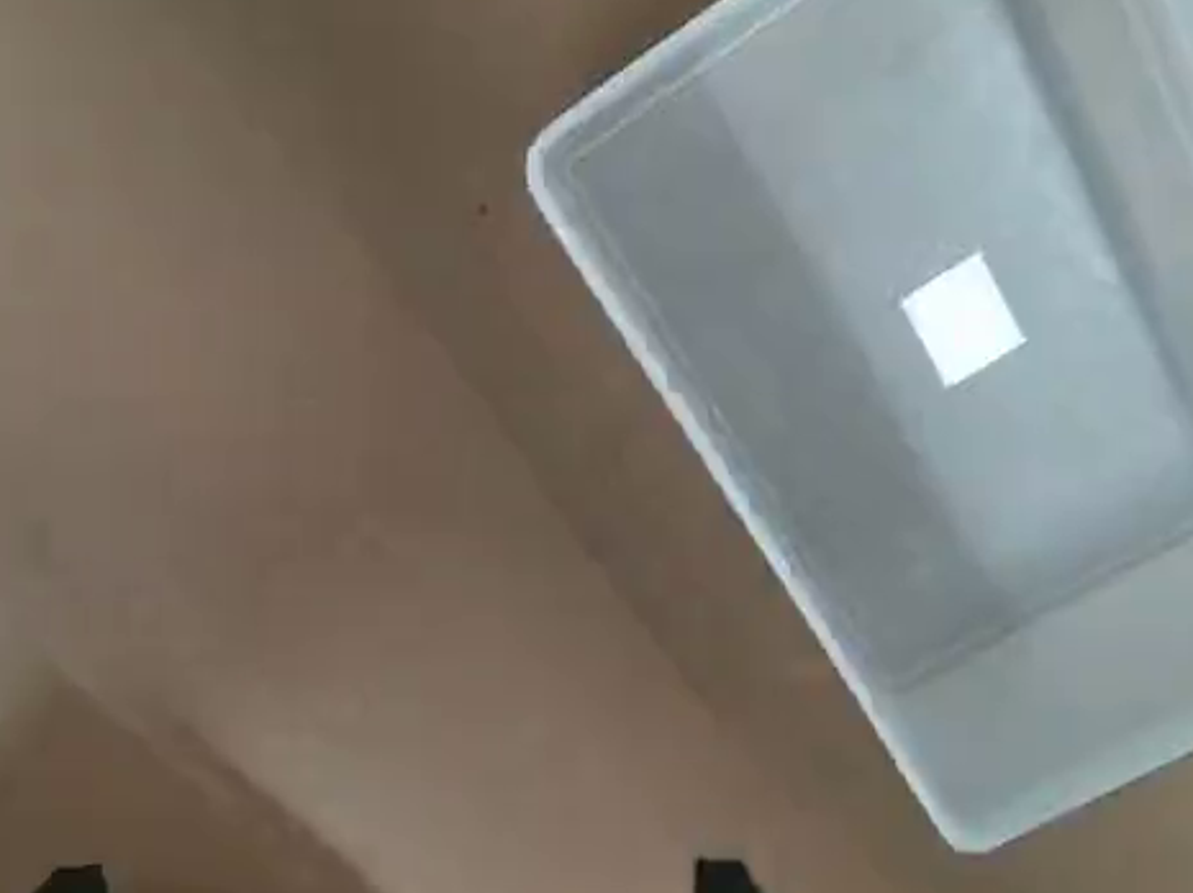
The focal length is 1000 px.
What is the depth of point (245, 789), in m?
0.502
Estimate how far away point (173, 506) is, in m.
0.449
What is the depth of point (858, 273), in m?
0.405
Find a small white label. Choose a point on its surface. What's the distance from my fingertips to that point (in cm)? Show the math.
Where the fingertips would meet: pixel (410, 868), depth ≈ 15.6 cm
Small white label: pixel (960, 316), depth ≈ 41.0 cm
Ahead = object depth - fingertip depth = 41.0 - 15.6 = 25.4 cm
Right of the fingertips ≈ 21.4 cm
Down from the fingertips ≈ -13.9 cm
Distance = √(ahead² + right² + down²) = √(25.4² + 21.4² + (-13.9)²) = 36.0 cm
